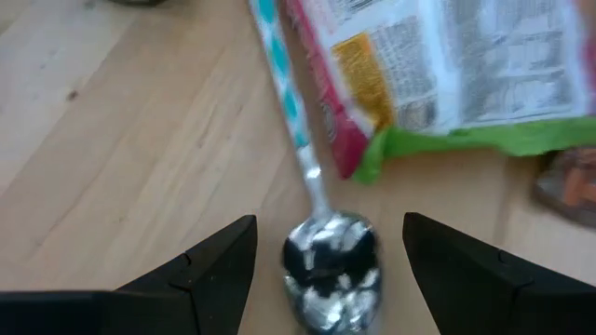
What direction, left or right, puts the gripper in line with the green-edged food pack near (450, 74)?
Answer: Right
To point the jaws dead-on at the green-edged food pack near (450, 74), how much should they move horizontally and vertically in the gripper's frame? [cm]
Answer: 4.2 cm right; 5.1 cm up
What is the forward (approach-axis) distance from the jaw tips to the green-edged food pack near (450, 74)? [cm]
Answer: Around 1.3 cm
